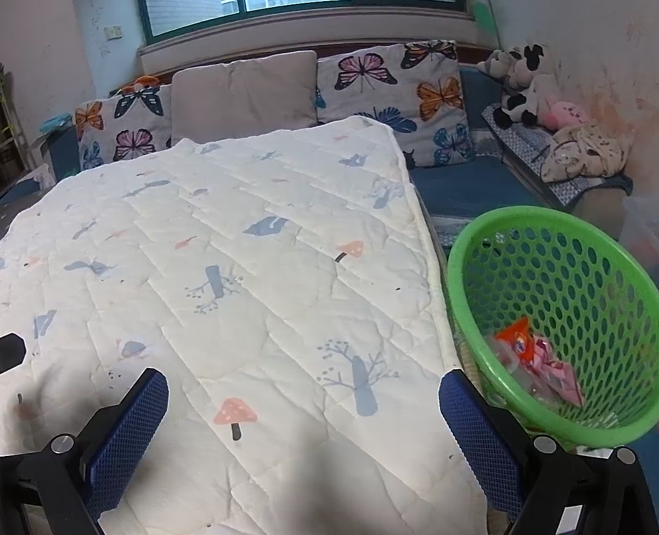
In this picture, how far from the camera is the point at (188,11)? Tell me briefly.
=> Seen from the camera, the point at (188,11) lies at a depth of 1575 millimeters.
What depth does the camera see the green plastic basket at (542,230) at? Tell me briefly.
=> The z-distance from the camera to the green plastic basket at (542,230) is 337 millimeters.
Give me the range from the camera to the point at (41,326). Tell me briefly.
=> The point at (41,326) has a depth from the camera of 265 millimeters.
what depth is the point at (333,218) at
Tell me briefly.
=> The camera is separated from the point at (333,218) by 358 millimeters.
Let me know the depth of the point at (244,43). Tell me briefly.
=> The point at (244,43) sits 1617 millimeters from the camera.
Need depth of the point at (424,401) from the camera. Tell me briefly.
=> Looking through the camera, the point at (424,401) is about 194 millimeters away.
